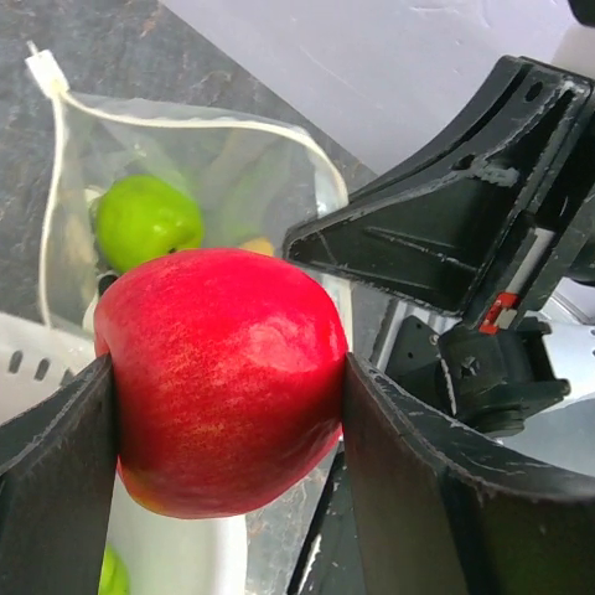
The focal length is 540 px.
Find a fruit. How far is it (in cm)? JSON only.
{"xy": [221, 337], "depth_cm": 12.4}
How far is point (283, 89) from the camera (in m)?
0.649
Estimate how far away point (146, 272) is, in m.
0.142
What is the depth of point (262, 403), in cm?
12.3
